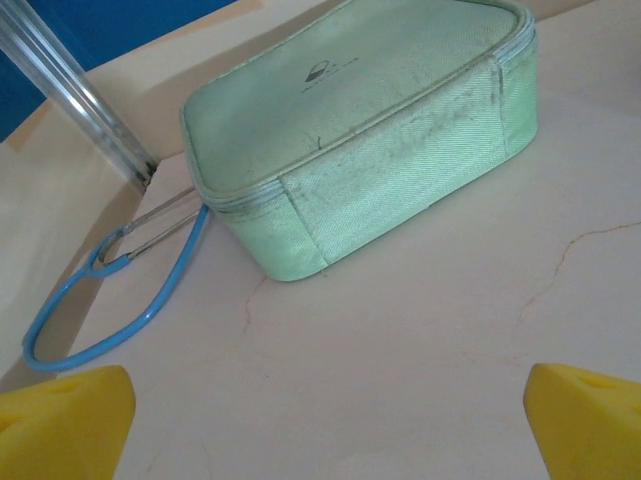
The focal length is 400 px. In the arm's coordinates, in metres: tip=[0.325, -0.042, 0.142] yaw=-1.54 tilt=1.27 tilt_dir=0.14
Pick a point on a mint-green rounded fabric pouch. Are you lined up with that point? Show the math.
Mint-green rounded fabric pouch: at (361, 130)
Going straight down, the gripper lands: below the image
Offset right in the image ≈ 0.011 m
Offset up in the image ≈ 0.181 m
Image right, in the arm's axes = (cos(yaw), sin(yaw)) = (cos(-1.54), sin(-1.54)) = (0.031, -1.000)
Image up, in the arm's axes = (-sin(yaw), cos(yaw)) = (1.000, 0.031)
Move = offset right × image right + offset up × image up = 0.011 × (0.031, -1.000) + 0.181 × (1.000, 0.031) = (0.181, -0.005) m
New position = tip + move = (0.325, -0.042) + (0.181, -0.005) = (0.506, -0.047) m
Length of the move = √(0.181² + (-0.005)²) = 0.181 m
Lined up (within 0.02 m)? 0.181 ≥ 0.02, so no
